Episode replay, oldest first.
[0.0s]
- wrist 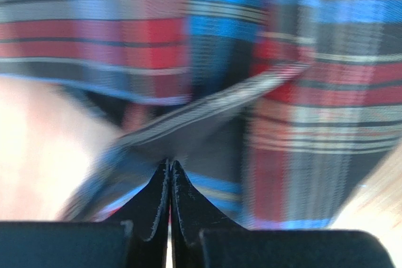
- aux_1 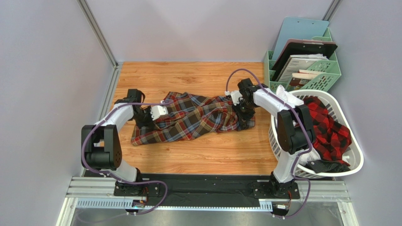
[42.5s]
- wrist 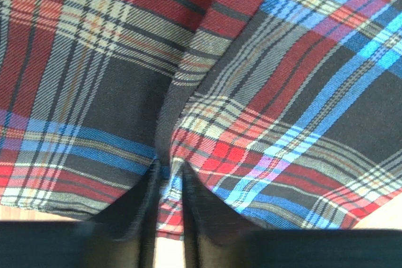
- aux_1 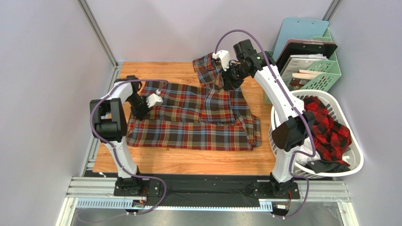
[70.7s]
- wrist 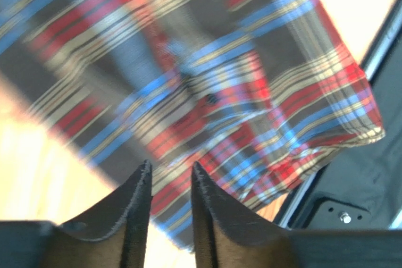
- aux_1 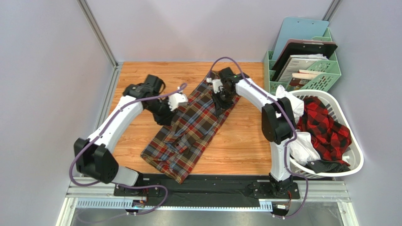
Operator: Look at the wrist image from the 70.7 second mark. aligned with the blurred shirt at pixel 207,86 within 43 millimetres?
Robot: No
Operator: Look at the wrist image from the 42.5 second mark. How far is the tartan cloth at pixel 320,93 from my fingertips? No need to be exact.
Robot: 81 millimetres
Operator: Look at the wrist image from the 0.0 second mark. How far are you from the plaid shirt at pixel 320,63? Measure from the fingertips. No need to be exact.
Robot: 81 millimetres
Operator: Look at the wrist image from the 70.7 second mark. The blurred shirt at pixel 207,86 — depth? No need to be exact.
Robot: 275 millimetres
